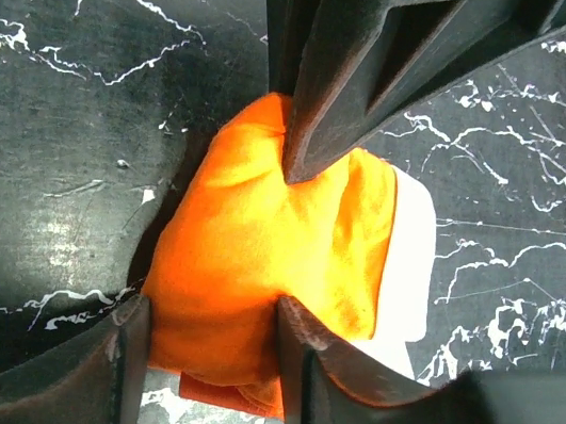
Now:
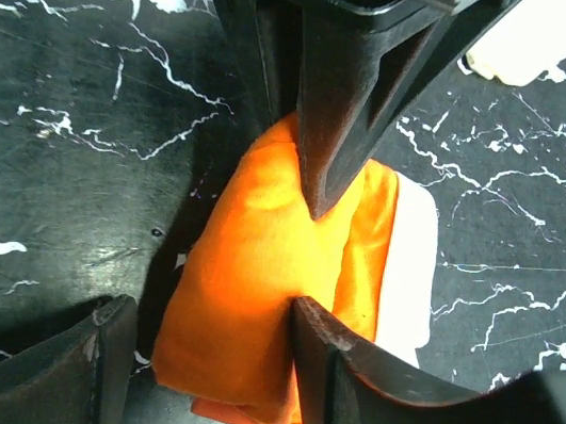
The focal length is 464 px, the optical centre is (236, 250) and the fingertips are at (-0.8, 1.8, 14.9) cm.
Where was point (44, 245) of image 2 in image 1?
out of view
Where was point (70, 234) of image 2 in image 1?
[27, 161]
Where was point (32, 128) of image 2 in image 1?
out of view
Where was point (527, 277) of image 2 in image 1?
[488, 234]
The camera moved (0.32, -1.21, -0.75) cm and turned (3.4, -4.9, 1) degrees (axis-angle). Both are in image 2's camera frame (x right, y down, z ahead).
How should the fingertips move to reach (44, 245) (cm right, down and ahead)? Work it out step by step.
In image 1: out of view, so can't triangulate
Estimated depth ≈ 14.8 cm
Right of the camera = (x - centre x) * depth / focal length = (44 - 236) * 14.8 / 464 = -6.1 cm
Down from the camera = (y - centre y) * depth / focal length = (245 - 250) * 14.8 / 464 = -0.2 cm
Offset = (right, down, depth) - fingertips = (-6.1, -0.2, 14.8) - (-0.8, 1.8, 14.9) = (-5.3, -2.0, -0.1) cm
Between the fingers? no
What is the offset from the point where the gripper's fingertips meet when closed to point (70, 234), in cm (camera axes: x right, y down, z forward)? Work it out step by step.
In image 1: (27, 161)
Lens distortion: small
Corrected for the turn = (27, 161) rotated by (-3.4, 4.9, -1) degrees = (74, 195)
Parallax in y = 195 - 234 = -39 px
Pixels from centre = 195 - 250 = -55 px
Depth = (focal length * move down - pixels from centre * move ahead) / parallax = (464 * (-1.21) - (-55) * (-0.75)) / (-39) = (-561.44 - 41.25) / (-39) = -602.69 / (-39) = 15.5 cm
Right of the camera = (x - centre x) * depth / focal length = (70 - 236) * 15.5 / 464 = -5.5 cm
Down from the camera = (y - centre y) * depth / focal length = (234 - 250) * 15.5 / 464 = -0.5 cm
Offset = (right, down, depth) - fingertips = (-5.5, -0.5, 15.5) - (-0.8, 1.8, 14.9) = (-4.7, -2.3, 0.6) cm
Between the fingers? no
